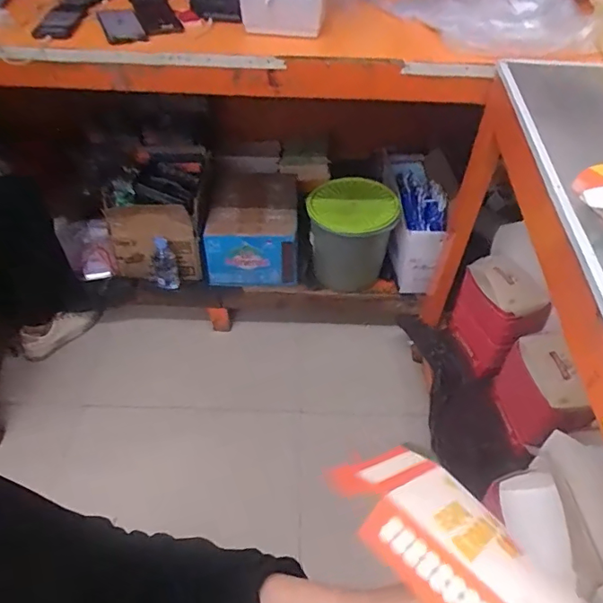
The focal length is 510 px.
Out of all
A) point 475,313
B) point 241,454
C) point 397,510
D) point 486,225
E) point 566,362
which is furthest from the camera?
point 486,225

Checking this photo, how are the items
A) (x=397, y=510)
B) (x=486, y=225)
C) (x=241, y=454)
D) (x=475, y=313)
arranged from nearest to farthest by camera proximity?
(x=397, y=510), (x=475, y=313), (x=241, y=454), (x=486, y=225)

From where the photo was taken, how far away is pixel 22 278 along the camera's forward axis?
1403 millimetres

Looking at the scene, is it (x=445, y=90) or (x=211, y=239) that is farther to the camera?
(x=211, y=239)

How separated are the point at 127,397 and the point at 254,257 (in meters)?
0.531

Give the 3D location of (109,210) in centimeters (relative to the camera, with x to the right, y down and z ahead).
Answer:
(-50.0, -23.7, 133.1)

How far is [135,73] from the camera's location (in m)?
0.962

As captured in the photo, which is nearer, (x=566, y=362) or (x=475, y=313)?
(x=566, y=362)

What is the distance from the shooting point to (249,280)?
141.2cm

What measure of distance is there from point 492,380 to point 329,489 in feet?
1.646

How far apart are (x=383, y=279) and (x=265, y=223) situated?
0.362m

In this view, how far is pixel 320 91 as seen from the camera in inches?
40.80

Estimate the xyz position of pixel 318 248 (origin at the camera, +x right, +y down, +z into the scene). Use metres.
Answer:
(0.047, -0.145, 1.389)

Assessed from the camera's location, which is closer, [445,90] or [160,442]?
[445,90]

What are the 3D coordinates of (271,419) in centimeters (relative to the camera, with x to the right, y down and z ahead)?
(-8.2, 32.1, 139.2)

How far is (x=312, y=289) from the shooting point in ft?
4.753

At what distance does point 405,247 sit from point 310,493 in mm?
693

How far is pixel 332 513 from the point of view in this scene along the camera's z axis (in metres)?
1.328

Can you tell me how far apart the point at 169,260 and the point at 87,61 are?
564 millimetres

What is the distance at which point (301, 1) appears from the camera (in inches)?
39.66

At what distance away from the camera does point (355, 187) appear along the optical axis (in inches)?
55.52

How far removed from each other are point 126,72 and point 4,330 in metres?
0.838

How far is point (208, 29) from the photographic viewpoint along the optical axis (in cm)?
106.3
